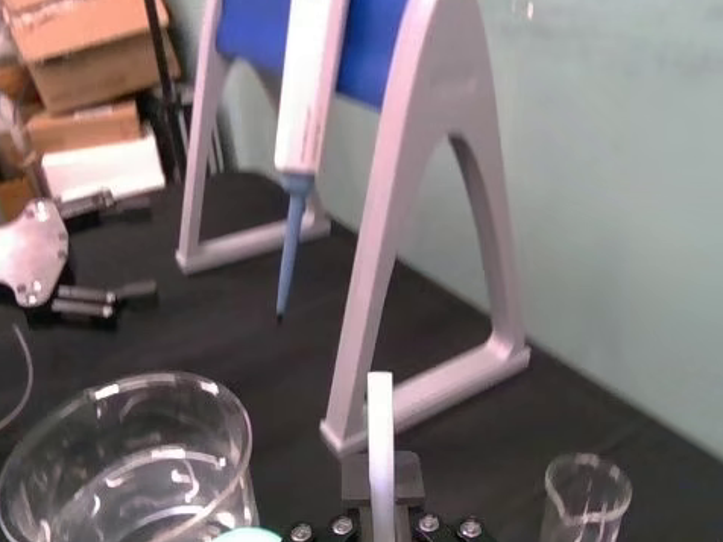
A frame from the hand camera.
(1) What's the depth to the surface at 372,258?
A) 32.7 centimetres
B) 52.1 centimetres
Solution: A
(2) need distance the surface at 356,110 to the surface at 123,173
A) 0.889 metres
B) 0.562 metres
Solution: A
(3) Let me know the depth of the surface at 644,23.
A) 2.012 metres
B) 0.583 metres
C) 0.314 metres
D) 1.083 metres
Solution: B
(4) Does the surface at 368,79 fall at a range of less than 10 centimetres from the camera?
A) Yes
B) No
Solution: B
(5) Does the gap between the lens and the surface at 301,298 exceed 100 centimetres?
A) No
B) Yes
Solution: A
